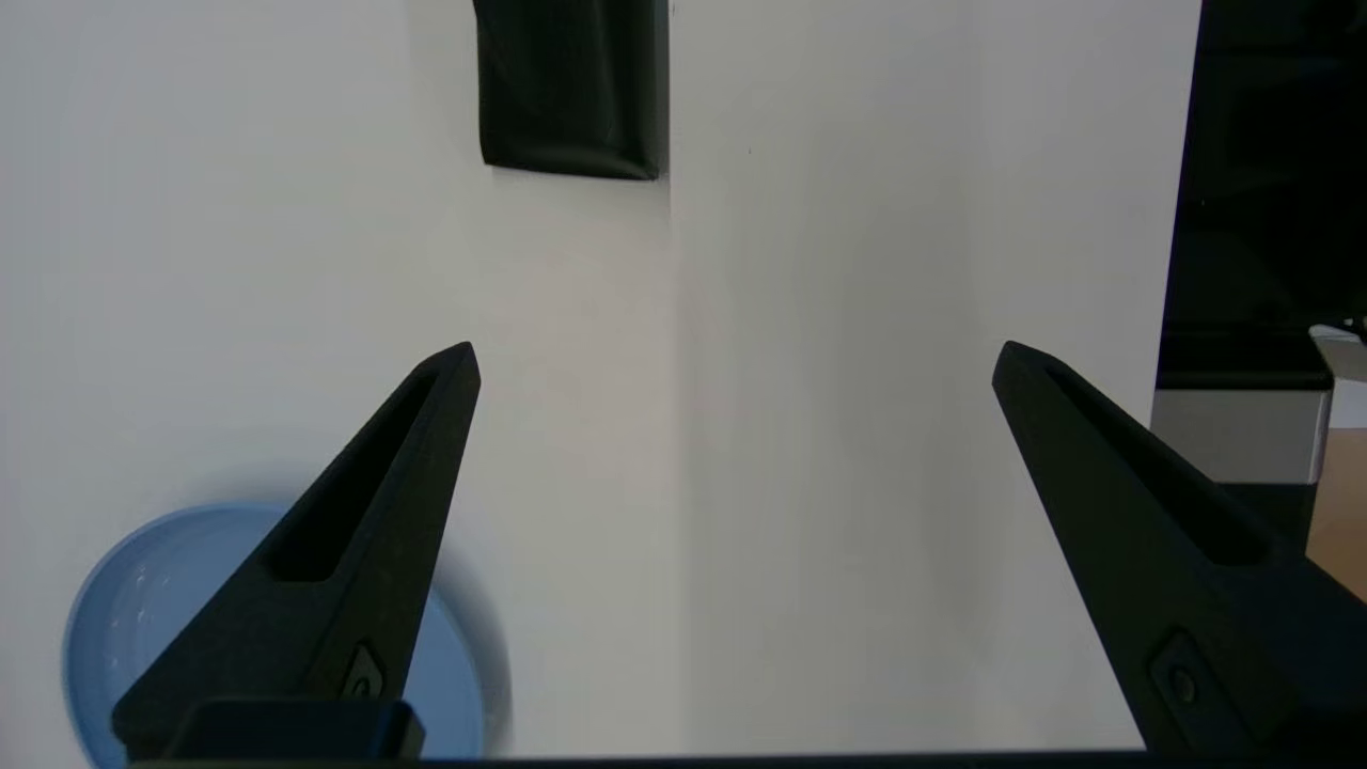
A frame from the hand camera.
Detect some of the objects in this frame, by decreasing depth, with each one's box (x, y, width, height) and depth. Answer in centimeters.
blue plate: [63, 503, 421, 266], 33.0 cm
black plastic object: [474, 0, 193, 179], 24.4 cm
black plastic object: [993, 343, 374, 416], 7.0 cm
black plastic object: [113, 343, 367, 417], 6.9 cm

